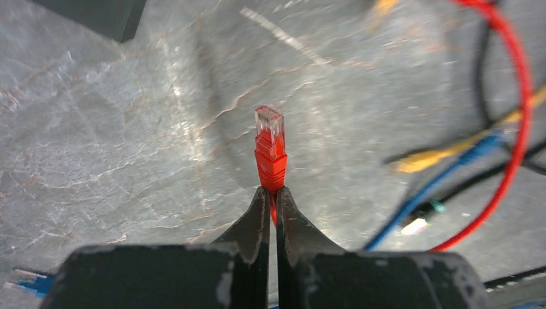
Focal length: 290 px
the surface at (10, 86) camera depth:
16 cm
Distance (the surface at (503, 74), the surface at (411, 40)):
9 cm
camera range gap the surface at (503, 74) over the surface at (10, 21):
7 cm
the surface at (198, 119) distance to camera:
19 cm
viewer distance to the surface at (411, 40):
19 cm
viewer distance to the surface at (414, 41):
19 cm
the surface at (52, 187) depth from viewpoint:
19 cm
